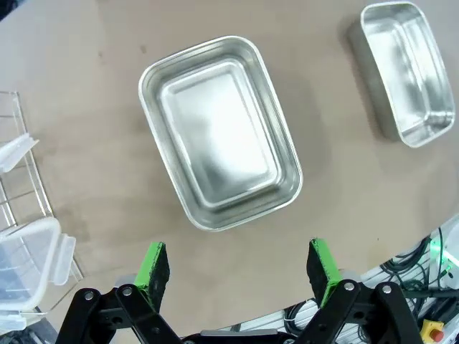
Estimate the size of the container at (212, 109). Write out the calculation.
Real size ≈ 18.6 cm
Opposite edges: (189, 48), (253, 217)
Apparent size = √((253 - 189)² + (217 - 48)²) = 181 px
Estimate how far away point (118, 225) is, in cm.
31.9
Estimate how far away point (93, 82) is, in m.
0.286
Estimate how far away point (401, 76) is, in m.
0.304
